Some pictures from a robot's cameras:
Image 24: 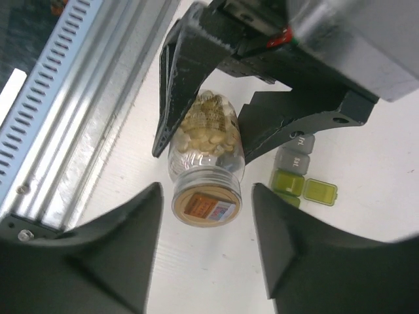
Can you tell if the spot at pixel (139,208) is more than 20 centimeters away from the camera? no
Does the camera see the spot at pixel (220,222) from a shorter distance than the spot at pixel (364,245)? no
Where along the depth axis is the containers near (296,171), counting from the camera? 32.8 centimeters
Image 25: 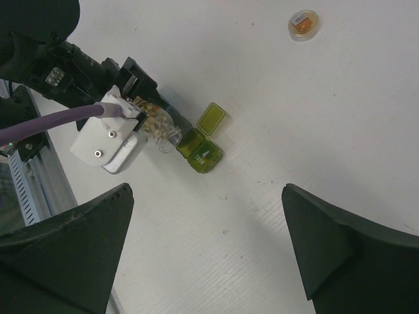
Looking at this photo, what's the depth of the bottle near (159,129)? 32.2 centimeters
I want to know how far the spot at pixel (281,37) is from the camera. 36.0 centimeters
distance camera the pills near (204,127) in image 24 15.8 centimeters
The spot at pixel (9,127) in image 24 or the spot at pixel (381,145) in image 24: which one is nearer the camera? the spot at pixel (9,127) in image 24
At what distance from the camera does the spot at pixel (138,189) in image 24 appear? 32.3 centimeters
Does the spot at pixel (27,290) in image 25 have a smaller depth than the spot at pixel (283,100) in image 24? yes
